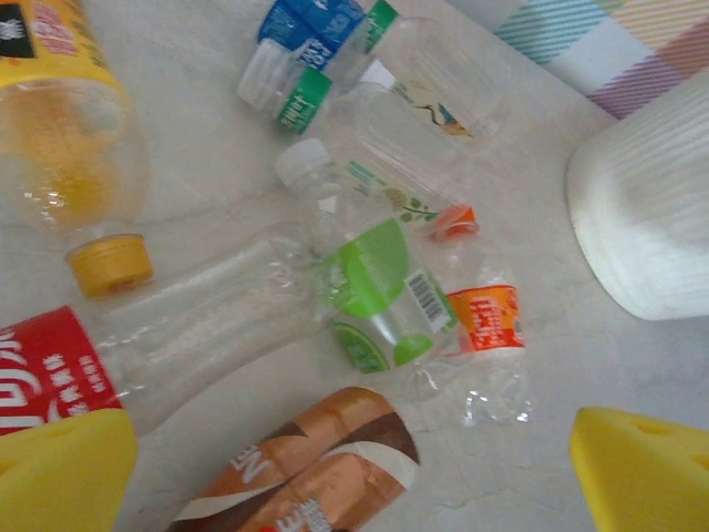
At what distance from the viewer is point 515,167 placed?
42.8 cm

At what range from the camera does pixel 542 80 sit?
50.9cm

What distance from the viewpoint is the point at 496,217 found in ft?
1.282

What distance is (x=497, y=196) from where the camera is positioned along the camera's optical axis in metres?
0.400

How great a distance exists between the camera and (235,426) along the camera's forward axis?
22.7cm

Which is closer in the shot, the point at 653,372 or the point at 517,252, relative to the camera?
the point at 517,252

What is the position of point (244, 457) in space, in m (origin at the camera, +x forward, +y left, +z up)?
(0.185, 0.045, -0.081)

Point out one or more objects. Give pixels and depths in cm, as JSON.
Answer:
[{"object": "brown-labelled bottle", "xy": [316, 467], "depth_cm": 18.5}]

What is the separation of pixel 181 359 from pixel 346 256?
9.8 cm

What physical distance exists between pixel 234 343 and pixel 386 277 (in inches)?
3.44

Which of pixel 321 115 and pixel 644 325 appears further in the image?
pixel 644 325

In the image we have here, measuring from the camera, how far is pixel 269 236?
222 mm

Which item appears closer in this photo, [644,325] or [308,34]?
[308,34]

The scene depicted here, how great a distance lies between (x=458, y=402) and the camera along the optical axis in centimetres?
27.9

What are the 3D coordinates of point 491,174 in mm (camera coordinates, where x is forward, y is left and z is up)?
(405, -133, 87)

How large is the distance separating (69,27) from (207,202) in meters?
0.102

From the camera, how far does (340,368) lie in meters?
0.268

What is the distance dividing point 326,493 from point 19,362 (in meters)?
0.125
